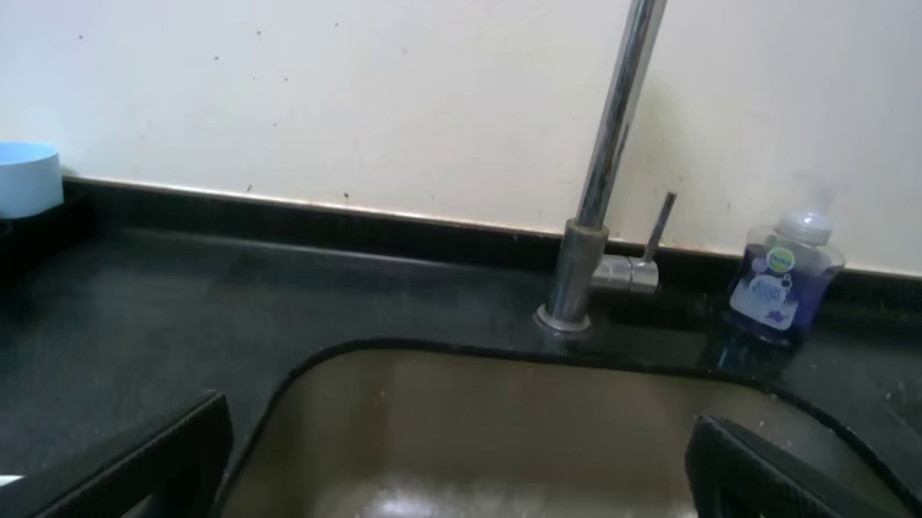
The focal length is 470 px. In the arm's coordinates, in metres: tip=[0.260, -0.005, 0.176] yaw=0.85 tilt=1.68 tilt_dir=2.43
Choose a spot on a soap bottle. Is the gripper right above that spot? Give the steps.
Soap bottle: pixel (778, 274)
Where the gripper would land: below the picture
Gap right in the picture ≈ 0.286 m
Gap up in the picture ≈ 0.324 m
Picture right, in the arm's axes = (cos(yaw), sin(yaw)) = (cos(0.85), sin(0.85)) = (0.660, 0.751)
Picture up, in the arm's axes = (-sin(yaw), cos(yaw)) = (-0.751, 0.660)
Move = gap right × picture right + gap up × picture up = 0.286 × (0.660, 0.751) + 0.324 × (-0.751, 0.660) = (-0.055, 0.429) m
New position = tip + move = (0.260, -0.005) + (-0.055, 0.429) = (0.205, 0.424) m
Length of the move = √((-0.055)² + 0.429²) = 0.433 m
Lined up (within 0.02 m)? 0.433 ≥ 0.02, so no
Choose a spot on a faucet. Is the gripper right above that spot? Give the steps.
Faucet: pixel (605, 186)
Where the gripper would land: below the picture
Gap right in the picture ≈ 0.106 m
Gap up in the picture ≈ 0.318 m
Picture right, in the arm's axes = (cos(yaw), sin(yaw)) = (cos(0.85), sin(0.85)) = (0.660, 0.751)
Picture up, in the arm's axes = (-sin(yaw), cos(yaw)) = (-0.751, 0.660)
Move = gap right × picture right + gap up × picture up = 0.106 × (0.660, 0.751) + 0.318 × (-0.751, 0.660) = (-0.169, 0.289) m
New position = tip + move = (0.260, -0.005) + (-0.169, 0.289) = (0.091, 0.284) m
Length of the move = √((-0.169)² + 0.289²) = 0.335 m
Lined up (within 0.02 m)? 0.335 ≥ 0.02, so no
